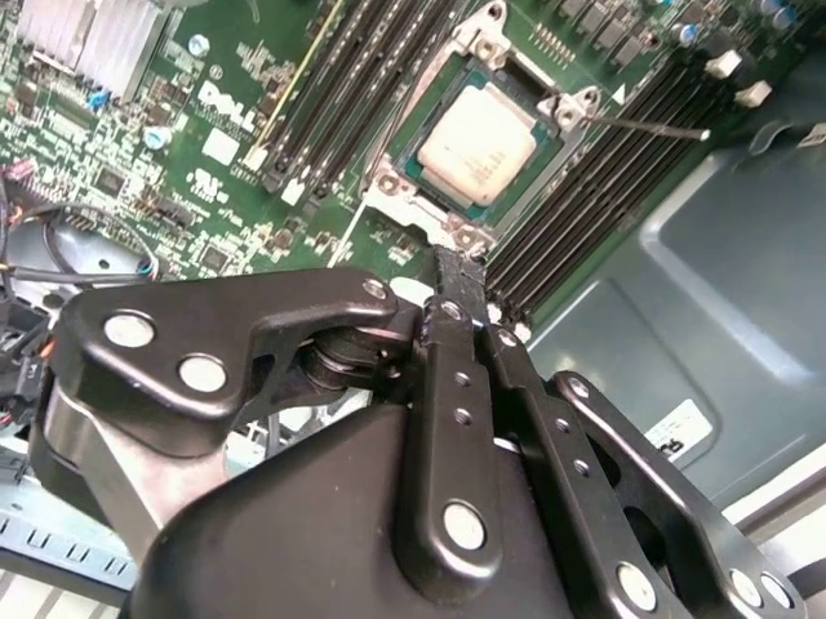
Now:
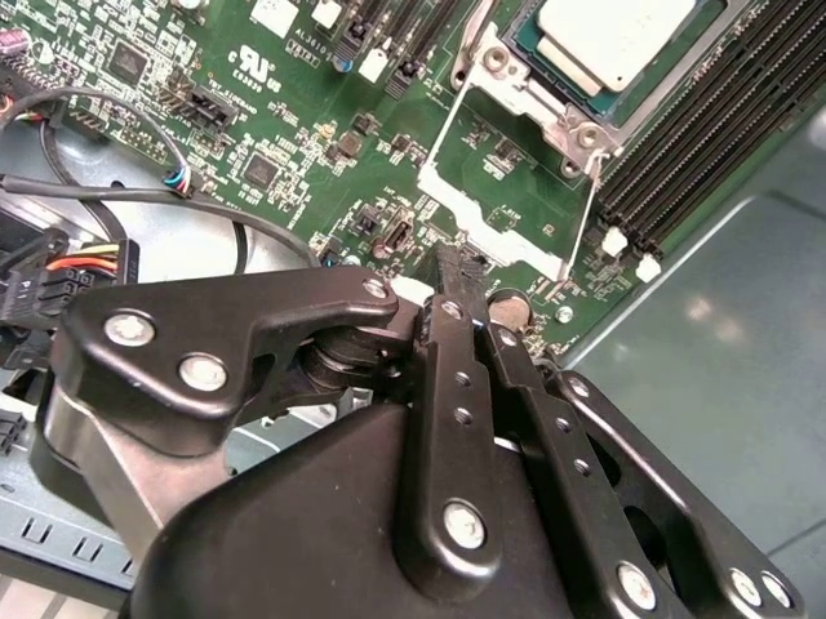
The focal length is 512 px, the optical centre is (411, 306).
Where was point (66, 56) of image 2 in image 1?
[63, 176]
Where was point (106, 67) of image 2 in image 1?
[94, 184]
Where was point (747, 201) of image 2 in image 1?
[596, 283]
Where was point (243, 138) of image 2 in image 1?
[200, 234]
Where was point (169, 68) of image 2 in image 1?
[142, 185]
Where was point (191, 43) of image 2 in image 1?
[158, 167]
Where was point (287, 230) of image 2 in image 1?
hidden
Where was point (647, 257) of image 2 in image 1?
[519, 326]
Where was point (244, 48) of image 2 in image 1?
[198, 170]
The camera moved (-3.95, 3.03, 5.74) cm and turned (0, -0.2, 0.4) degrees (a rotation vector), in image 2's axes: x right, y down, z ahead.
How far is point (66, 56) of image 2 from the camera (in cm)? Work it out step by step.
In image 1: (63, 176)
Lens distortion: small
With the camera's turn undone = (63, 176) rotated by (0, 0.2, -0.4) degrees = (65, 179)
Parallax in y = 179 - 56 = 123 px
Pixels from centre = 179 - 306 = -127 px
Depth = (focal length · move down - pixels from centre · move ahead) / parallax = (512 · 3.03 - (-127) · 5.74) / 123 = (1551.36 - (-728.98)) / 123 = 2280.34 / 123 = 18.5 cm
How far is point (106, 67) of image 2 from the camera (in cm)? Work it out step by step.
In image 1: (94, 184)
Lens distortion: small
With the camera's turn undone = (94, 184) rotated by (0, 0.2, -0.4) degrees = (96, 186)
Parallax in y = 186 - 67 = 119 px
Pixels from centre = 186 - 306 = -120 px
Depth = (focal length · move down - pixels from centre · move ahead) / parallax = (512 · 3.03 - (-120) · 5.74) / 119 = (1551.36 - (-688.8)) / 119 = 2240.16 / 119 = 18.8 cm
